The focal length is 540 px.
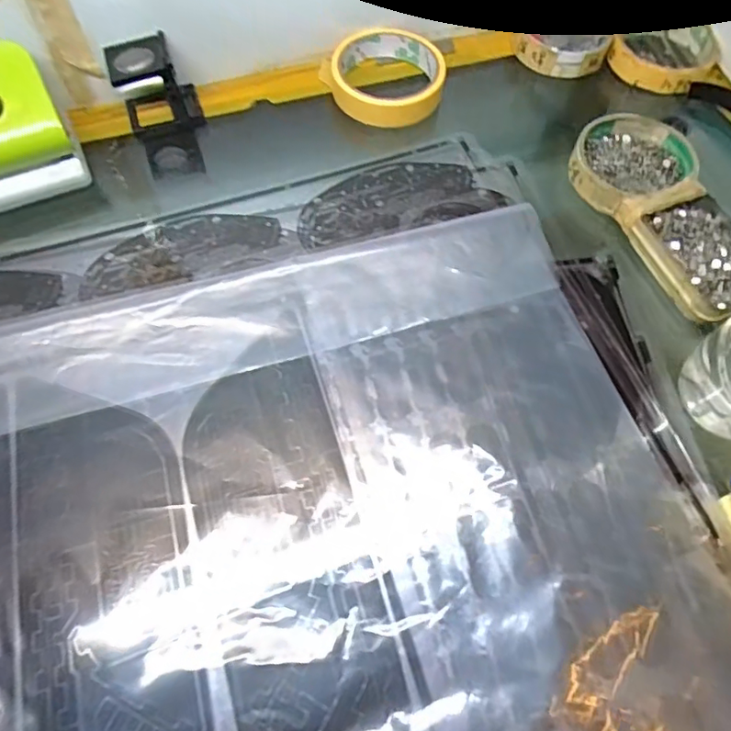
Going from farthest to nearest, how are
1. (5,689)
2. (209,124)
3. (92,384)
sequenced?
(209,124), (92,384), (5,689)

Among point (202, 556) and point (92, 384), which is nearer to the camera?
point (202, 556)

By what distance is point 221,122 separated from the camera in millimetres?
438

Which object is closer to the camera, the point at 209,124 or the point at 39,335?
the point at 39,335

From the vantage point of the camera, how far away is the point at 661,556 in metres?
0.278

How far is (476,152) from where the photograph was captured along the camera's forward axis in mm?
412

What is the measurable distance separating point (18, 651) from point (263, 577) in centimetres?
11.7

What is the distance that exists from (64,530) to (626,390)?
32.2cm

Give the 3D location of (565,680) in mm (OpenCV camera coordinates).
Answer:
(93, 147, 253)

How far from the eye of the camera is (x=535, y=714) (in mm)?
247

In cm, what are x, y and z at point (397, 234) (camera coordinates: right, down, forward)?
(2.2, -8.9, 37.0)

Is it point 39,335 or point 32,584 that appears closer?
point 32,584

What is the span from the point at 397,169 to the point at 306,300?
13.5 centimetres

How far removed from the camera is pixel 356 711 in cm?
24.7

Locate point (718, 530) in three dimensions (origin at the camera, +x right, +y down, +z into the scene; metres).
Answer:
(0.188, 0.088, 0.290)

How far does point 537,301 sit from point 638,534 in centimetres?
14.9

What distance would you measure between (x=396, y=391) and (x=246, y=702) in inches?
6.75

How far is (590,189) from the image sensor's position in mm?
387

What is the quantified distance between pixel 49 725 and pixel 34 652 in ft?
0.105

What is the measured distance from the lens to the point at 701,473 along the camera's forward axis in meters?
0.303

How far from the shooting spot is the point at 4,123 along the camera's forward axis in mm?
347

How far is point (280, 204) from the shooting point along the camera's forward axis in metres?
0.386

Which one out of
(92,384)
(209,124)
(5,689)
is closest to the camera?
(5,689)
